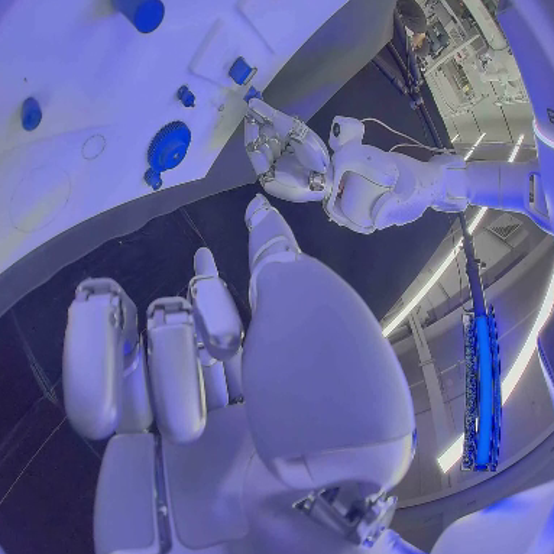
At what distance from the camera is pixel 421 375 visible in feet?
7.064

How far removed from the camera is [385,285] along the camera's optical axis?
114.2cm

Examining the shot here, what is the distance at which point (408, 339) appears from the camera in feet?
8.030

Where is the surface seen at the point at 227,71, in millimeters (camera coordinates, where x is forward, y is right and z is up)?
(175, -53, 191)

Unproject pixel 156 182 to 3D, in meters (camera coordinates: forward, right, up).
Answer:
(0.218, -0.156, 0.102)

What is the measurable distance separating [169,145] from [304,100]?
413 mm

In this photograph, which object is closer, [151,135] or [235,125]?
[151,135]

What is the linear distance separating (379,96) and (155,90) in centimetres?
77.6

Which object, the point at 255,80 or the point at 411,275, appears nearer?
the point at 255,80

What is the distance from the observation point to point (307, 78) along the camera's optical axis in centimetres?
34.5

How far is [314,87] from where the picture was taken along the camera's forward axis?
1.356 feet

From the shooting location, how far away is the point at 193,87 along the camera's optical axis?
16.6 cm

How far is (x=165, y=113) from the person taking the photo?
0.538 ft

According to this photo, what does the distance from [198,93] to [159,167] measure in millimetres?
87

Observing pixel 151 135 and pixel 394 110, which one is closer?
pixel 151 135

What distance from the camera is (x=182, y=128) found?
0.195 m

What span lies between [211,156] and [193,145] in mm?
85

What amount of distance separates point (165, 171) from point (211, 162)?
0.129 meters

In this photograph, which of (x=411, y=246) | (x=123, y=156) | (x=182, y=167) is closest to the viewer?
(x=123, y=156)

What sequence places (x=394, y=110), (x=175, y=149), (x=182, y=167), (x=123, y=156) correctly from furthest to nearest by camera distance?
(x=394, y=110) → (x=182, y=167) → (x=175, y=149) → (x=123, y=156)

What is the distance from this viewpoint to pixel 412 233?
1.086 metres

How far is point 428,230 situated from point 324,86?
3.785 ft

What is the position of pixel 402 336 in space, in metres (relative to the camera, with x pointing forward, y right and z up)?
(2.560, 1.900, -0.691)
